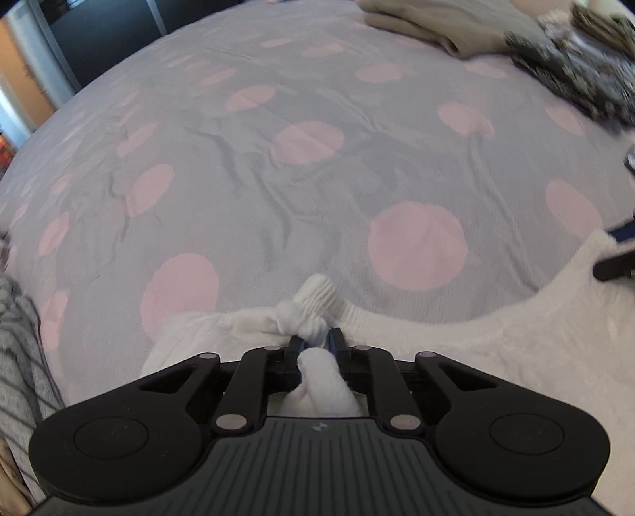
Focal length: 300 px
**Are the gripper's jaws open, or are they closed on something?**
Closed on some fabric

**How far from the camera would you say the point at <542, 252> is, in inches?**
7.0

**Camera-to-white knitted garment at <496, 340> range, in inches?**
5.5

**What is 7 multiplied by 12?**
Seven multiplied by twelve is 84.

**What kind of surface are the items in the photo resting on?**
A bed with a patterned sheet

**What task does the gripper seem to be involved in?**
Handling or folding clothes

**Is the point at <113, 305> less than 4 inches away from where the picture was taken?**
No.

